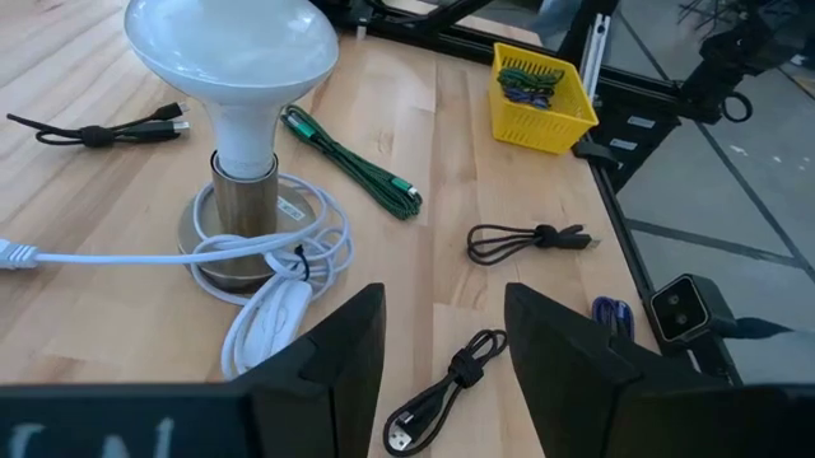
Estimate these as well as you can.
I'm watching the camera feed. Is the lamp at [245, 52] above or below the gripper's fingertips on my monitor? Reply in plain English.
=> The lamp at [245, 52] appears above the gripper's fingertips in the frame.
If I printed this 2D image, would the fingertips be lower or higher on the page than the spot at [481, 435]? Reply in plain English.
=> The fingertips are higher in the 2D image.
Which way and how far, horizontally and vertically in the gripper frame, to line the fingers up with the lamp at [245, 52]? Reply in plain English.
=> The in-plane displacement from the gripper axis to the lamp at [245, 52] amounts to 8.5 centimetres to the left and 6.9 centimetres up.
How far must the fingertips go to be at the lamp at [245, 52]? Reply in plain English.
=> The distance from the fingertips to the lamp at [245, 52] is 15.0 centimetres.
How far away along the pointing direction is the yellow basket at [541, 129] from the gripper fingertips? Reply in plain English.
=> The yellow basket at [541, 129] lies ahead of the gripper tips, along the gripper axis, by 38.2 centimetres.
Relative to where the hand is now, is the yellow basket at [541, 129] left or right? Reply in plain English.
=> In the photo, the yellow basket at [541, 129] is found to the right of the gripper.
